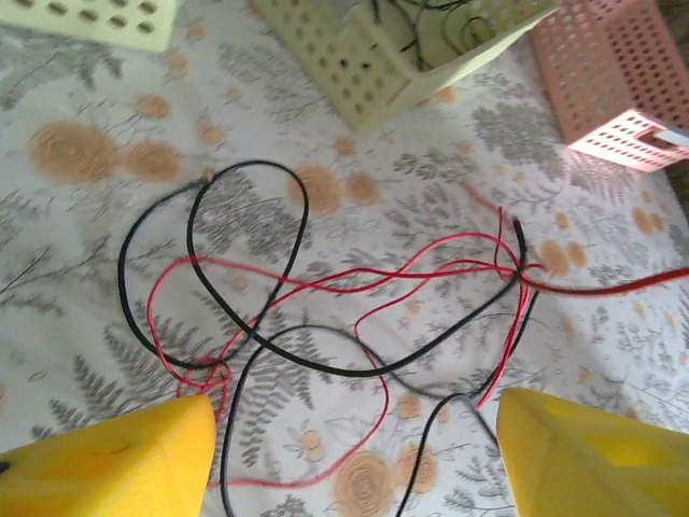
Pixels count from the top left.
How far does the TCP still need to travel forward to reach the level of the pale green basket seen at x=371, y=81 (centimetres)?
That'd be 25.3 centimeters.
How far in front of the end effector tip, along its axis, is the pale yellow perforated plastic basket seen at x=135, y=24 (centimetres)?
Still 21.5 centimeters.
The pale green basket seen at x=371, y=81 is on the left or the right of the end effector?
From what I can see, right.
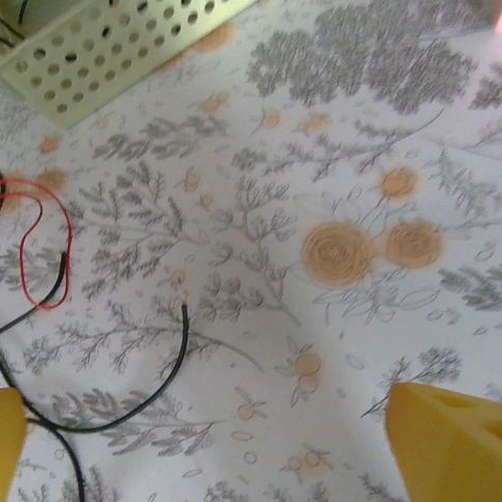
How far does the TCP still need to travel forward to reach the level of the pale green basket seen at x=87, y=49 (centimetres)?
That'd be 24.2 centimeters.
The pale green basket seen at x=87, y=49 is on the left or the right of the end effector?
From what I can see, left.
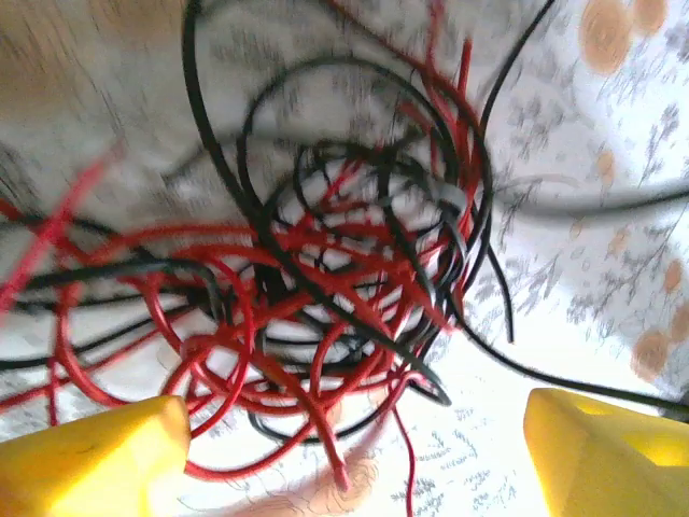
How far does the TCP still need to travel forward to reach the level of the wallpaper (centimetres)?
That'd be 16.1 centimeters.
The wallpaper is on the left or the right of the end effector?
From what I can see, right.
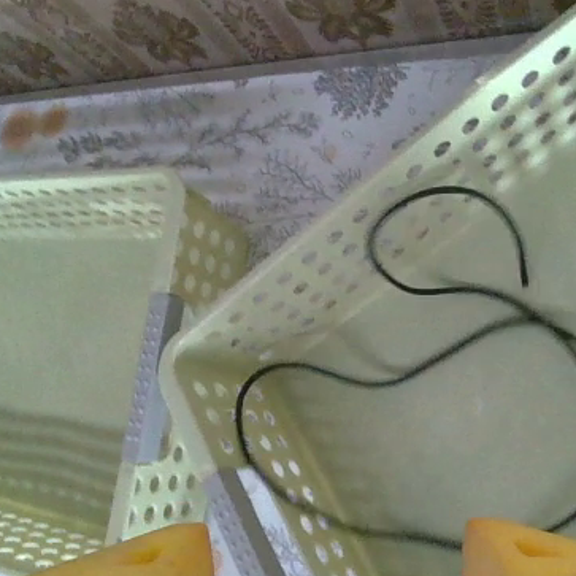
How far does the TCP still need to travel forward to reach the level of the pale yellow perforated plastic basket seen at x=2, y=441 (centimetres)?
That'd be 28.5 centimeters.
The pale yellow perforated plastic basket seen at x=2, y=441 is on the left or the right of the end effector?
From what I can see, left.
